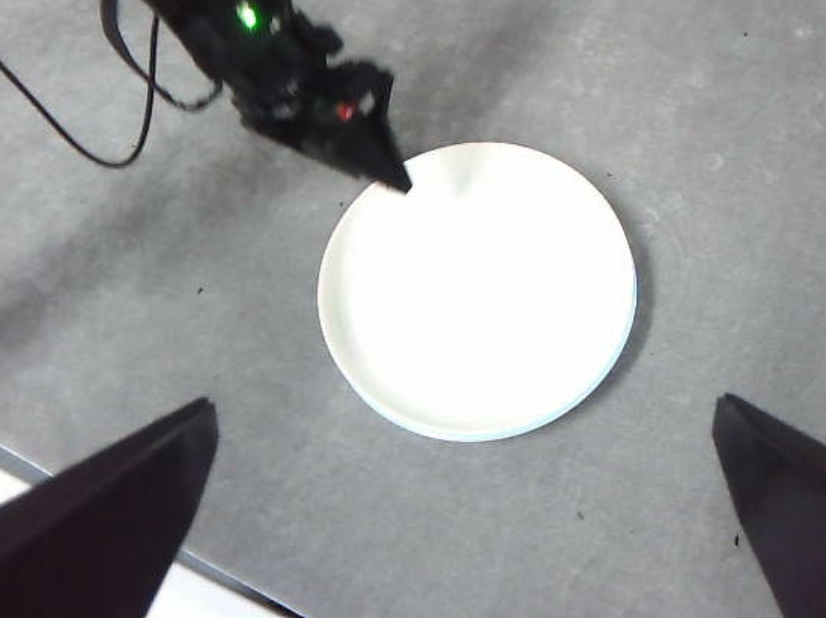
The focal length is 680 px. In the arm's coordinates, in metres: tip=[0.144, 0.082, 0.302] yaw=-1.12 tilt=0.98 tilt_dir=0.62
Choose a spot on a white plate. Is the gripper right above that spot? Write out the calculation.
White plate: at (477, 290)
Spot straight below the gripper: (594, 611)
Error right in the picture ~ -0.058 m
Error up in the picture ~ 0.192 m
Picture right, in the arm's axes = (cos(yaw), sin(yaw)) = (cos(-1.12), sin(-1.12)) = (0.436, -0.900)
Picture up, in the arm's axes = (-sin(yaw), cos(yaw)) = (0.900, 0.436)
Move = error right * picture right + error up * picture up = -0.058 * (0.436, -0.900) + 0.192 * (0.900, 0.436) = (0.148, 0.136) m
New position = tip + move = (0.144, 0.082) + (0.148, 0.136) = (0.292, 0.218) m
Length of the move = sqrt(0.148**2 + 0.136**2) = 0.201 m
Lined up (within 0.02 m)? 0.201 >= 0.02, so no
